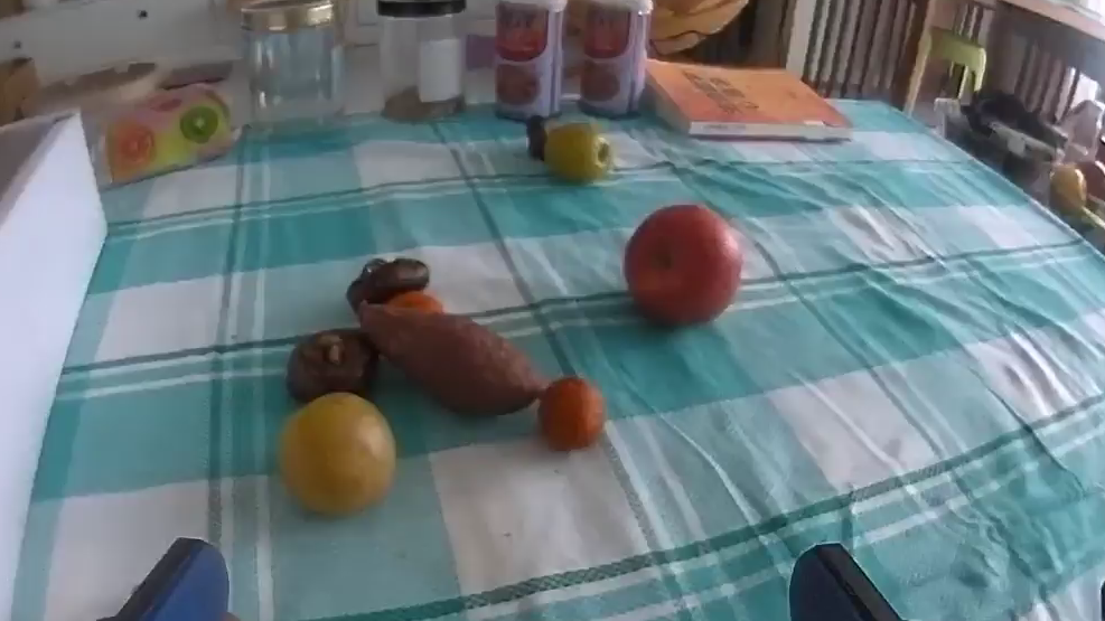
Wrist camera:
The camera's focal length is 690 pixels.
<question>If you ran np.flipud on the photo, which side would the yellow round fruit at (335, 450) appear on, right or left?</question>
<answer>left</answer>
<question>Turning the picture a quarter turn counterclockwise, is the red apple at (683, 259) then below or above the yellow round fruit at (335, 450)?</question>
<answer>above</answer>
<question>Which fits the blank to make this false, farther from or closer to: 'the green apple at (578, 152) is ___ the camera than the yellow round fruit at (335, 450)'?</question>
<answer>closer to</answer>
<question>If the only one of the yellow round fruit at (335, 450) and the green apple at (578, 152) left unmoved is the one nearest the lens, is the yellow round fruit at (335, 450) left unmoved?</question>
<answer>yes</answer>
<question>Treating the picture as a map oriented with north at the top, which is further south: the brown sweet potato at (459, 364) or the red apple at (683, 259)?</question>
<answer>the brown sweet potato</answer>
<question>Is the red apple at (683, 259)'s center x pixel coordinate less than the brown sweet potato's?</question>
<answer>no</answer>
